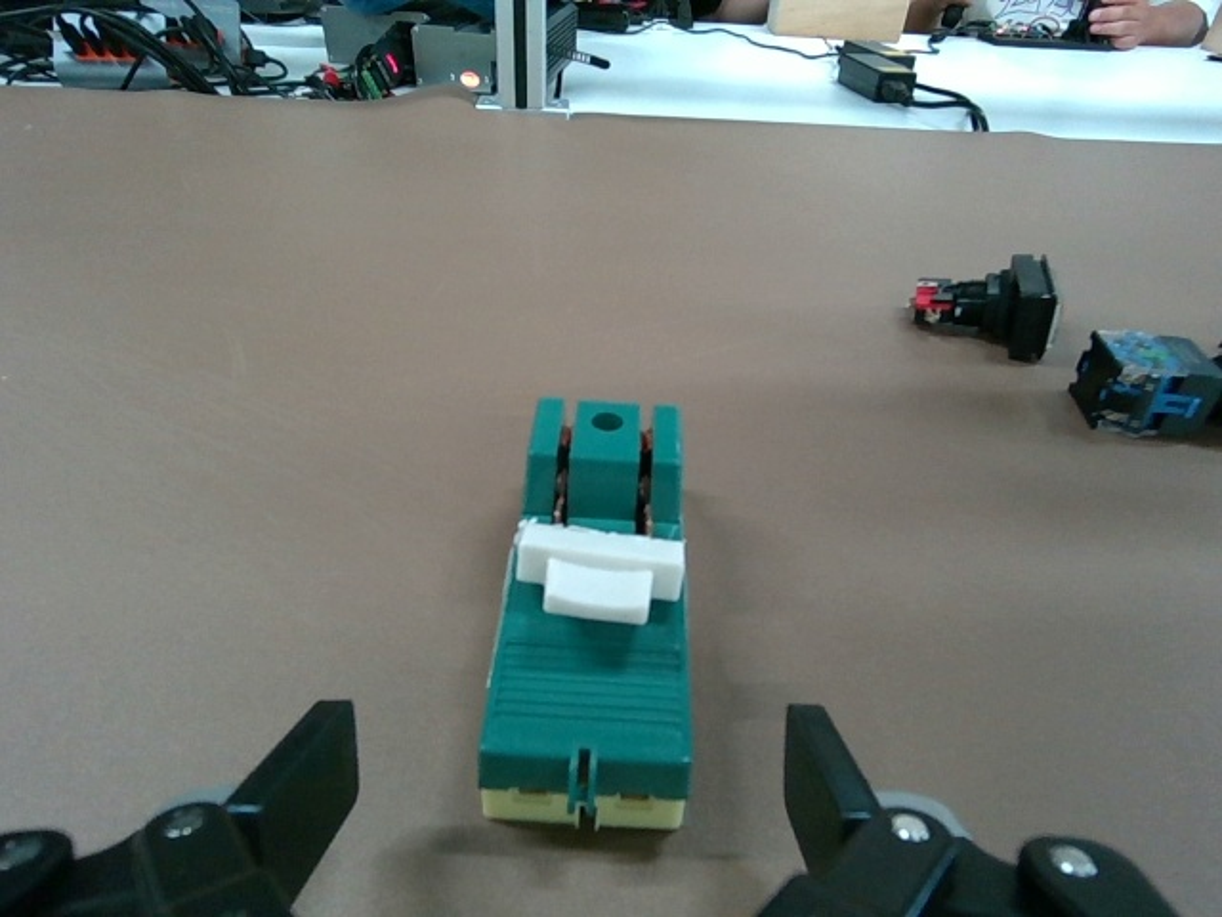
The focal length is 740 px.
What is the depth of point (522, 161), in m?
0.53
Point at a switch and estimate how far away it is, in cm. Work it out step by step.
Location: (592, 669)
Endpoints: (501, 609), (686, 618)
Apparent size = √((686 - 501)² + (618 - 609)²) = 185 px
True size ≈ 4.2 cm
Depth = focal length · true size / apparent size = 740 · 4.2 / 185 = 16.8 cm
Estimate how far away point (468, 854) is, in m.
0.15
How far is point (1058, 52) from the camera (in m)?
1.18
